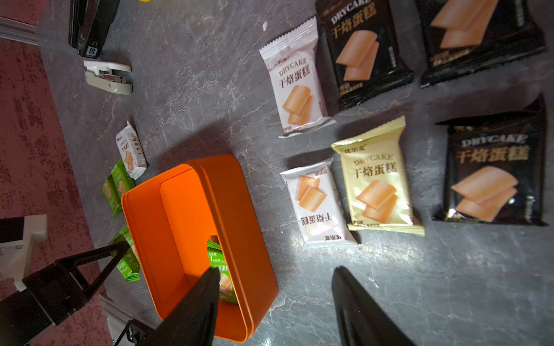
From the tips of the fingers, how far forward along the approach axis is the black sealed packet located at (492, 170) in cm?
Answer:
About 4.5 centimeters.
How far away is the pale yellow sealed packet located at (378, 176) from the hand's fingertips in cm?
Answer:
Looks like 11.0 centimeters.
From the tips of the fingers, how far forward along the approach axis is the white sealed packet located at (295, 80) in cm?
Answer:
About 12.4 centimeters along the axis.
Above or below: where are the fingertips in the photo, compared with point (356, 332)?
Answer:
The fingertips appear above point (356, 332) in the photo.
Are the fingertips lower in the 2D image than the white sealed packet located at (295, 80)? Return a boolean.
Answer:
True.
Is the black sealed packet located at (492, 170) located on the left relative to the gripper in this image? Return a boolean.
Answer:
false
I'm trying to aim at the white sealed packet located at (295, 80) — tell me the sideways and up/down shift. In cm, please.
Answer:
I'd say 1.8 centimeters right and 7.7 centimeters up.
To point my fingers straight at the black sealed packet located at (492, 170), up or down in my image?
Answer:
Go up to aim at the black sealed packet located at (492, 170).
